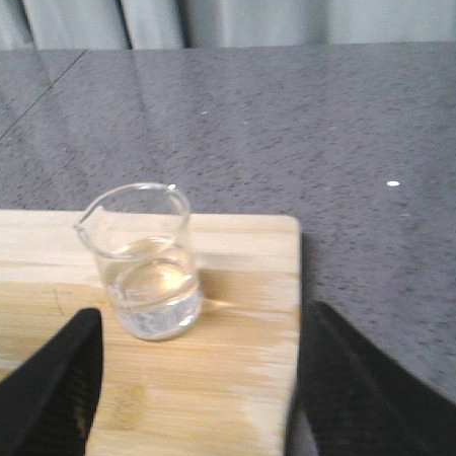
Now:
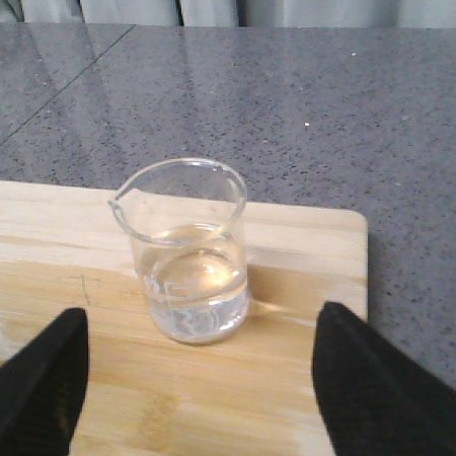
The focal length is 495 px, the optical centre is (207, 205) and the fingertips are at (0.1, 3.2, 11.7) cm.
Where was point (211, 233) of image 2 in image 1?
[164, 245]
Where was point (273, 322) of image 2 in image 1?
[222, 316]
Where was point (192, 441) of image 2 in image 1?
[158, 419]
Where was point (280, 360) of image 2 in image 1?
[229, 347]
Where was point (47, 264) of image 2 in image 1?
[21, 283]
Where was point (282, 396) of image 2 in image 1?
[232, 376]
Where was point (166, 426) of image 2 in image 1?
[136, 409]
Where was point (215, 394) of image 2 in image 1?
[176, 380]
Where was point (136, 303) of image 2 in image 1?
[104, 310]
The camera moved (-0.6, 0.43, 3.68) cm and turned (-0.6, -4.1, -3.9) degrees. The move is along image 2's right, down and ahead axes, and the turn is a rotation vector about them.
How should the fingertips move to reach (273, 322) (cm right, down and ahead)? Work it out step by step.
Match in image 1: (222, 316)
Lens distortion: small
Corrected for the turn = (222, 316) rotated by (0.6, 4.1, 3.9) degrees = (250, 313)
Shift in x = 250 - 273 = -23 px
Pixels from centre = 250 - 207 = 43 px
Depth = (focal length · move right - pixels from centre · move ahead) / shift = (495 · (-0.6) - 43 · 3.68) / (-23) = (-297 - 158.24) / (-23) = -455.24 / (-23) = 19.8 cm
Right of the camera = (x - centre x) · depth / focal length = (273 - 207) · 19.8 / 495 = 2.6 cm
Down from the camera = (y - centre y) · depth / focal length = (322 - 205) · 19.8 / 495 = 4.7 cm
Offset = (right, down, depth) - fingertips = (2.6, 4.7, 19.8) - (0.1, 3.2, 11.7) = (2.5, 1.5, 8.1) cm
Between the fingers? no
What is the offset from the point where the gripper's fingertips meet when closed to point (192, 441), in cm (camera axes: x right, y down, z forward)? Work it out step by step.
Match in image 1: (158, 419)
Lens distortion: small
Corrected for the turn = (158, 419) rotated by (0.6, 4.1, 3.9) degrees = (180, 409)
Shift in y = 409 - 441 = -32 px
Pixels from centre = 409 - 205 = 204 px
Depth = (focal length · move down - pixels from centre · move ahead) / shift = (495 · 0.43 - 204 · 3.68) / (-32) = (212.85 - 750.72) / (-32) = -537.87 / (-32) = 16.8 cm
Right of the camera = (x - centre x) · depth / focal length = (192 - 207) · 16.8 / 495 = -0.5 cm
Down from the camera = (y - centre y) · depth / focal length = (441 - 205) · 16.8 / 495 = 8.0 cm
Offset = (right, down, depth) - fingertips = (-0.5, 8.0, 16.8) - (0.1, 3.2, 11.7) = (-0.6, 4.8, 5.1) cm
Between the fingers? no
